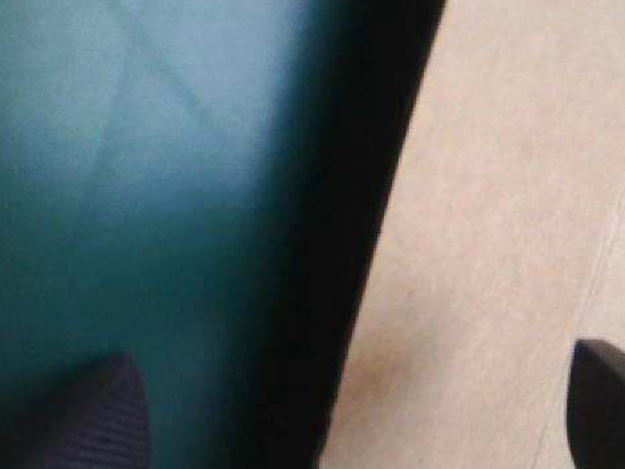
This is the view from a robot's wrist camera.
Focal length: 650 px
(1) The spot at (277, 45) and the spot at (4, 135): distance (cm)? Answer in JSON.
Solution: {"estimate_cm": 4.9}
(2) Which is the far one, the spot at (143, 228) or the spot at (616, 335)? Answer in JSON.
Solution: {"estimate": "spot at (616, 335)"}
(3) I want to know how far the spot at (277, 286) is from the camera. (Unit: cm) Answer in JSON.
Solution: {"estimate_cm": 13.6}
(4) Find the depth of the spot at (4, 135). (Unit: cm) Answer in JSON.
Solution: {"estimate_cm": 10.8}
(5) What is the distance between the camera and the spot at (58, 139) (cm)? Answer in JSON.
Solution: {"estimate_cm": 11.2}
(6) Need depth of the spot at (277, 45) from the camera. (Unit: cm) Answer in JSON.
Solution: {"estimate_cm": 12.3}
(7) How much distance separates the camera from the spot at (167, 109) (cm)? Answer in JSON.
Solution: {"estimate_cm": 11.7}
